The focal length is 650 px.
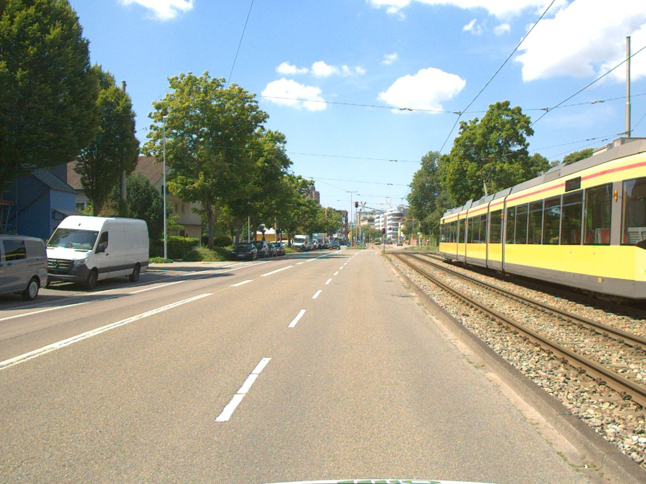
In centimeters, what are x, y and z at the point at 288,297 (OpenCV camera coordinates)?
(-92, 144, 1787)

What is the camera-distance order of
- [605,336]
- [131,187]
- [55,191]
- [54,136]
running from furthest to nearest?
1. [131,187]
2. [55,191]
3. [54,136]
4. [605,336]

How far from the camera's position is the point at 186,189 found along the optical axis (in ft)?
174

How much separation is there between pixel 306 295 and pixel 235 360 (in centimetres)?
1039

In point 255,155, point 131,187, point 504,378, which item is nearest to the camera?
point 504,378

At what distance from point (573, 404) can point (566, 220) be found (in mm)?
11325

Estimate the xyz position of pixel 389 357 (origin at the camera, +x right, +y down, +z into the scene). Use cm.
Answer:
(90, 148, 873)

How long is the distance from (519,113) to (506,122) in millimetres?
2514

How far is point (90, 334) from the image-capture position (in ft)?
34.8

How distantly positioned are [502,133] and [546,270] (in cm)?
5689

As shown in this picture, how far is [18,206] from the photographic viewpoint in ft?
109

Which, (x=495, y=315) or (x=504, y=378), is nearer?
(x=504, y=378)

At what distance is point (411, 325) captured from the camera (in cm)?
1218

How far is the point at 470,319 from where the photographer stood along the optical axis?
497 inches

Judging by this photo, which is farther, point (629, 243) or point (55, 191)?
point (55, 191)

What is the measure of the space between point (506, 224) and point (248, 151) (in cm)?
4575

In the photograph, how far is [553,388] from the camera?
21.7ft

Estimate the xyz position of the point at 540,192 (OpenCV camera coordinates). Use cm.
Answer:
(651, -141, 1927)

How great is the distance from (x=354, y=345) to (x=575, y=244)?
8.41m

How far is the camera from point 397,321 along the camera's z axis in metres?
12.9

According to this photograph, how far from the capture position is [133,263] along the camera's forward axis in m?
28.5

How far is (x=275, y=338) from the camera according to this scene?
33.8 ft
